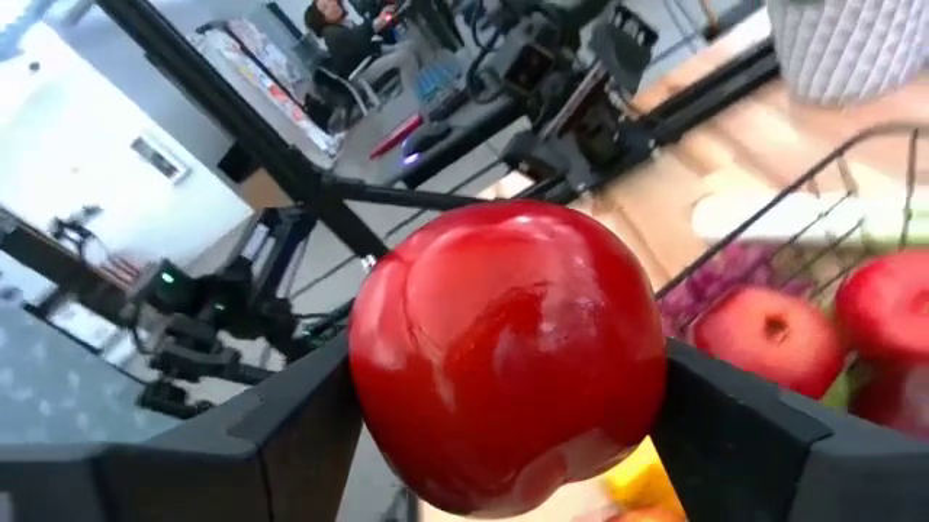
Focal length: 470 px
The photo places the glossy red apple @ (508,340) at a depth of 7 cm.
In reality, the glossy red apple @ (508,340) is 6 cm wide.
